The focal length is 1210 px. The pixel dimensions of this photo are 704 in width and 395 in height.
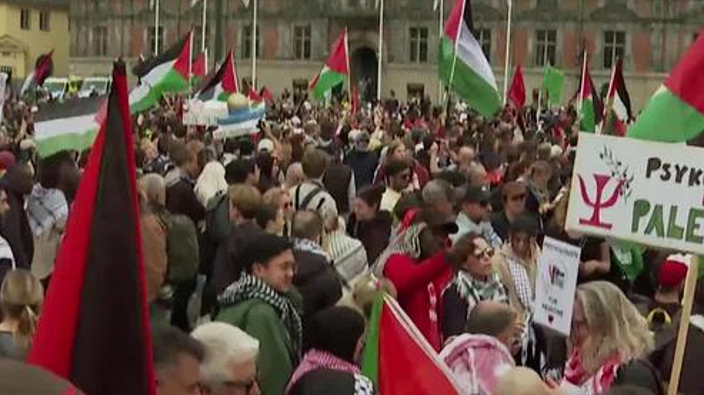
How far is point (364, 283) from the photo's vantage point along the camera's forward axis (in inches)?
247

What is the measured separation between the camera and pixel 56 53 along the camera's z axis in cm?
7522

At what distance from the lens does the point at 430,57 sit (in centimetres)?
5850

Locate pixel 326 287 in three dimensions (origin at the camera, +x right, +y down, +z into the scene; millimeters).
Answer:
(-138, 481, 6456)

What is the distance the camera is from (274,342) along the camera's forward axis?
5759mm

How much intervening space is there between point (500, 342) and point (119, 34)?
6382 centimetres

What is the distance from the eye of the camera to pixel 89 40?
6840 cm

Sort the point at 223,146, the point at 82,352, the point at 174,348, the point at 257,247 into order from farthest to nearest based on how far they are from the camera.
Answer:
1. the point at 223,146
2. the point at 257,247
3. the point at 174,348
4. the point at 82,352

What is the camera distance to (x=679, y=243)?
5414 millimetres

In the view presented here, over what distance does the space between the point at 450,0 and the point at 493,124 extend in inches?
1321

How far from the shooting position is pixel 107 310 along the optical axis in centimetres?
311

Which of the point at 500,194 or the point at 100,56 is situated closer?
the point at 500,194

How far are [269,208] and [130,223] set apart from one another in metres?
5.15

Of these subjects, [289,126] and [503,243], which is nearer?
[503,243]

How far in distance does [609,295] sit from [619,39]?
2051 inches

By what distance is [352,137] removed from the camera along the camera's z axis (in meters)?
17.7

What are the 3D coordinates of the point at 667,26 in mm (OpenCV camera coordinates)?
(13895, -7535, 54788)

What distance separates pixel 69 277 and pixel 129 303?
172 mm

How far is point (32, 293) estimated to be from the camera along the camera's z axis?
5.42 metres

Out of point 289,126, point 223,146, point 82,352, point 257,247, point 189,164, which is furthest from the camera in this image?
point 289,126

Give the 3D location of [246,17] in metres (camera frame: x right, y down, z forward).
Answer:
(-5.51, -9.34, 63.25)

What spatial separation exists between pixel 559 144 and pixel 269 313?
1619cm

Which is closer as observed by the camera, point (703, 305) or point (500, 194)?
point (703, 305)
